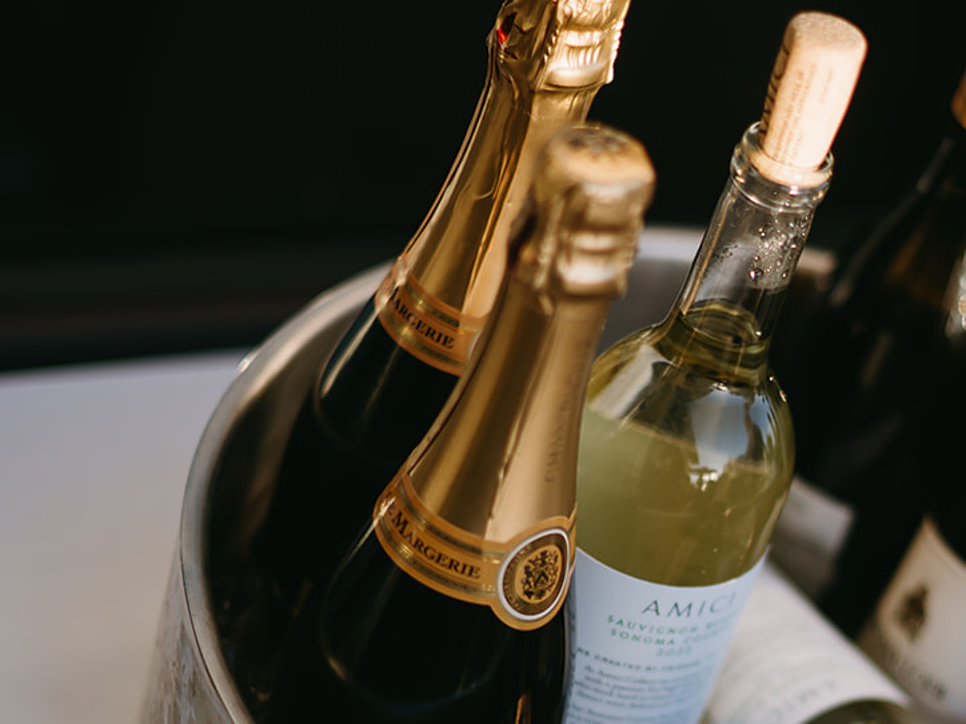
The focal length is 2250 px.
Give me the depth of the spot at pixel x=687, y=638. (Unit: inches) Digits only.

33.9

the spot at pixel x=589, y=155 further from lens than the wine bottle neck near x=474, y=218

No.

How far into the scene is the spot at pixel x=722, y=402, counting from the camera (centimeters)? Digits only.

88.7

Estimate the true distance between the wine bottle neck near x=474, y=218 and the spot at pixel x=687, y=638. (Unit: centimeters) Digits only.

18.3

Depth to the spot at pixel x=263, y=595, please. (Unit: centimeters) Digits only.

94.8

